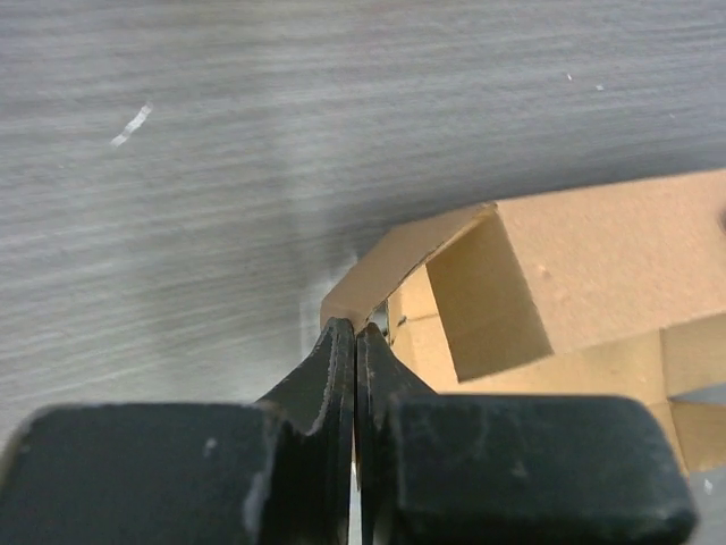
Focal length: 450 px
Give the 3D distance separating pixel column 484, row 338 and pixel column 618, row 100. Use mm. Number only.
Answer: 201
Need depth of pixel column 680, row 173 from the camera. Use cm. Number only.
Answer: 27.9
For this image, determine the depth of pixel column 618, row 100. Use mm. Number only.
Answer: 264
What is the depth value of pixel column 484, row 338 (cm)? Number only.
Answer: 15.3
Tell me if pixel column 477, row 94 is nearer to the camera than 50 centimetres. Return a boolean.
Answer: True
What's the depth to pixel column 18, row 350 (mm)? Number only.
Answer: 197
